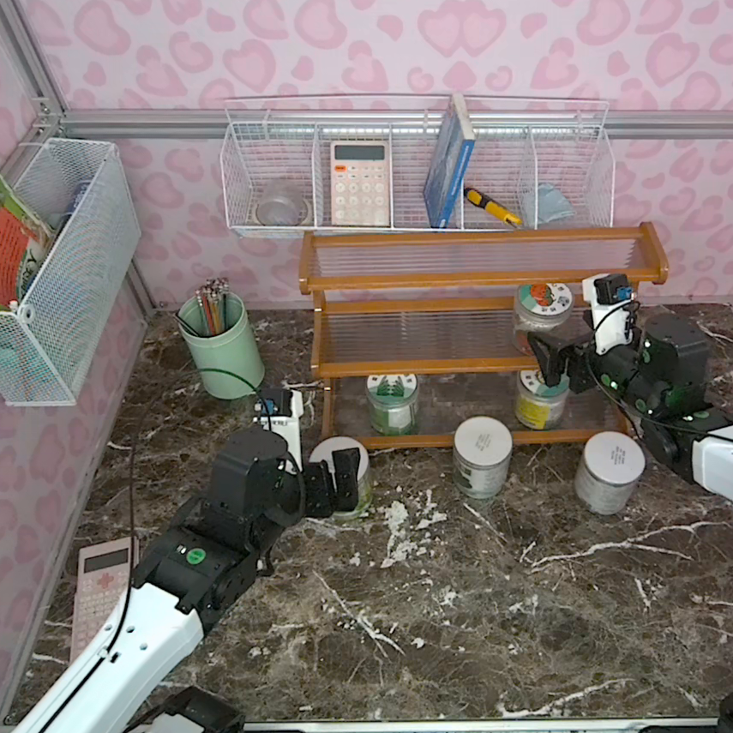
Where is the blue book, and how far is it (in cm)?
(446, 172), 90.5 cm
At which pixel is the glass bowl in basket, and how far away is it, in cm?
(273, 210), 98.0 cm
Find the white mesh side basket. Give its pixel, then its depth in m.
(36, 351), 0.740 m
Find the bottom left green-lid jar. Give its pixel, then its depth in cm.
(392, 398), 97.2 cm
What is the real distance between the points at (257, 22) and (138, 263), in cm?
51.8
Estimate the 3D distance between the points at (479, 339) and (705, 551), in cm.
48.1
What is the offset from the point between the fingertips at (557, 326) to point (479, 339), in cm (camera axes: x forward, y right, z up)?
25.6, -8.2, -1.2
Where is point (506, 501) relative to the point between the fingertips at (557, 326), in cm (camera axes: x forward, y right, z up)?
9.8, -5.7, -26.1
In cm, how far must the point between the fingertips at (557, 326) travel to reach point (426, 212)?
29.2
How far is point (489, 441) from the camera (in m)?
0.922
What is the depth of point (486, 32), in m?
0.894
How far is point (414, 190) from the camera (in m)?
1.075
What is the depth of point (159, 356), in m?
1.163
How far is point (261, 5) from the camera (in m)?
0.869
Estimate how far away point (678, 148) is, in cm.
102.8
